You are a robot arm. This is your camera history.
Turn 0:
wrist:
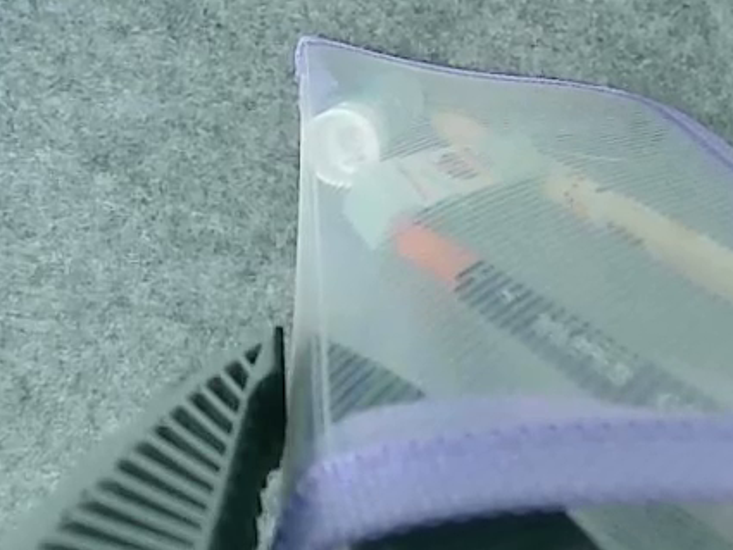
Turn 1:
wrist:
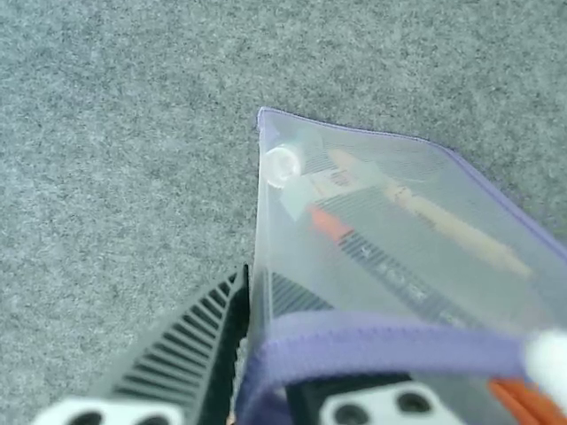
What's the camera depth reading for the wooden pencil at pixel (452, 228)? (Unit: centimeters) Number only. 25
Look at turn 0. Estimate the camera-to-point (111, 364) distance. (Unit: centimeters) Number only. 26
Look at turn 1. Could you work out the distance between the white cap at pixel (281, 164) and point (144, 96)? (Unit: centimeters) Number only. 10
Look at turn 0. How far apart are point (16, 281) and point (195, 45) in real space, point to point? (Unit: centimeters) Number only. 10
